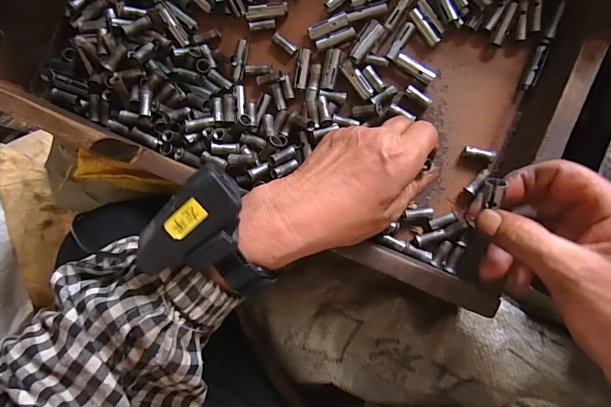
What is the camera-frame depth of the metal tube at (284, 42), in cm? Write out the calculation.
Opposite edges: (272, 35), (297, 54)
Physical size across the view ≈ 2.9 cm
Size in the image = sqrt((297 - 272)^2 + (54 - 35)^2) = 31 px
Focal length ≈ 370 px
Distance = focal length * physical size / size in the image = 370 * 2.9 / 31 = 34.6 cm
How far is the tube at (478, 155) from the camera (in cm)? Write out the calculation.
Opposite edges: (462, 150), (495, 158)
Physical size across the view ≈ 2.9 cm
Size in the image = sqrt((495 - 462)^2 + (158 - 150)^2) = 34 px
Distance = focal length * physical size / size in the image = 370 * 2.9 / 34 = 31.6 cm
